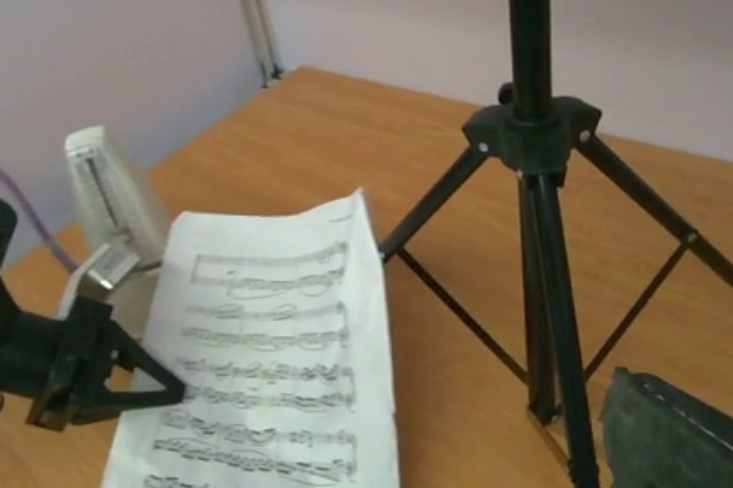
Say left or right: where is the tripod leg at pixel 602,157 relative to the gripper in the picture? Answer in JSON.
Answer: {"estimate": "right"}
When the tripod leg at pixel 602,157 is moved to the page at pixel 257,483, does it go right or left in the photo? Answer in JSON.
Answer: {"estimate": "left"}
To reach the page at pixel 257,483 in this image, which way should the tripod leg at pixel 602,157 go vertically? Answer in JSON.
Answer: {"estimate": "down"}
